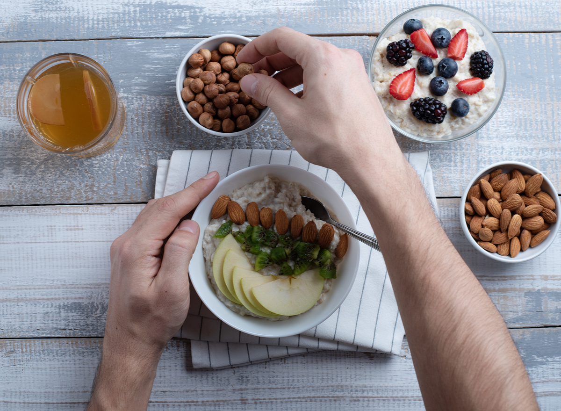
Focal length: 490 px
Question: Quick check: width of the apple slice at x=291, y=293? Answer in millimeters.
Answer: 36 millimeters.

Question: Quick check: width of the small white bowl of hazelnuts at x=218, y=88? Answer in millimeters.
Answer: 94 millimeters.

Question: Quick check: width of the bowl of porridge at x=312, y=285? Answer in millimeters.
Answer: 165 millimeters.

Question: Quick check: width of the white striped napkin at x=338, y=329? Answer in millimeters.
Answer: 308 millimeters.

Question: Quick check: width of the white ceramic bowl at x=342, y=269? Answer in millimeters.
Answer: 164 millimeters.

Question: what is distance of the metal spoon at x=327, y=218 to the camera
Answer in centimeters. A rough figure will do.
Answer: 47 centimeters.

